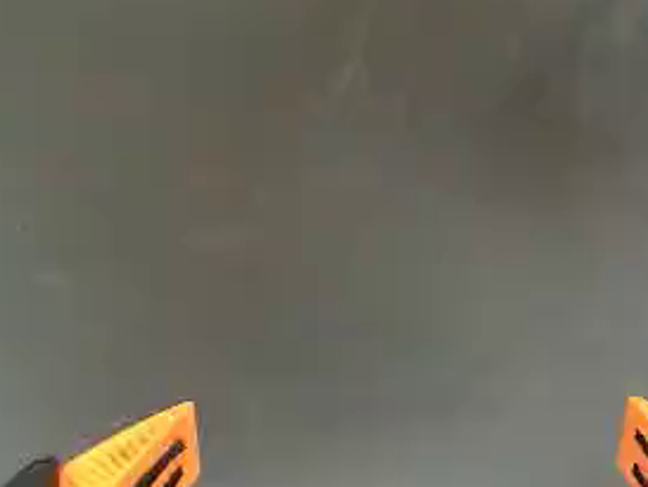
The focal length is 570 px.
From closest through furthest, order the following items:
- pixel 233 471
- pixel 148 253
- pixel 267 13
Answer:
pixel 267 13
pixel 148 253
pixel 233 471

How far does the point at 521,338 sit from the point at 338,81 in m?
0.109

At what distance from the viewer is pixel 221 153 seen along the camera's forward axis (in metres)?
0.166

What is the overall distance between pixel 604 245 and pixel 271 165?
10.5 cm

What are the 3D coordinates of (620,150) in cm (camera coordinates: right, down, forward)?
(8.4, -2.6, 15.3)

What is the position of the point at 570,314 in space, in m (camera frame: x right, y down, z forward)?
(0.085, 0.025, 0.186)

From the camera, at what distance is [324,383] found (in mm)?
214

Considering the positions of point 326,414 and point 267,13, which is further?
point 326,414

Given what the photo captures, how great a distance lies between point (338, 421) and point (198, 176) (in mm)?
114

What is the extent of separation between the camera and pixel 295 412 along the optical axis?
0.225 meters

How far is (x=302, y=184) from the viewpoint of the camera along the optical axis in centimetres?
16.9

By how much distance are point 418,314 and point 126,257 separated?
9.7cm

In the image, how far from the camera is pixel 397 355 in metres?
0.203

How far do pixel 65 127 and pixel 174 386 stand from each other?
10.2 cm

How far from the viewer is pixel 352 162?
0.164 m

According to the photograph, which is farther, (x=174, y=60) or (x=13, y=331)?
(x=13, y=331)

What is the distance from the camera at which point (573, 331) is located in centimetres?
19.0

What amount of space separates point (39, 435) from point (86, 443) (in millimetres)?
19

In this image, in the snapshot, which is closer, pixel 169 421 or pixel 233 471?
pixel 169 421

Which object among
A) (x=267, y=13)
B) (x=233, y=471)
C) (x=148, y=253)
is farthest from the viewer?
(x=233, y=471)

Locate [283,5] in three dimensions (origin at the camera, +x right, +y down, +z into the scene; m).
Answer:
(-0.009, -0.057, 0.143)

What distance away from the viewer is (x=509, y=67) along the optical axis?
0.145m

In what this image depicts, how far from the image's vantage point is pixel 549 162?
0.157 m
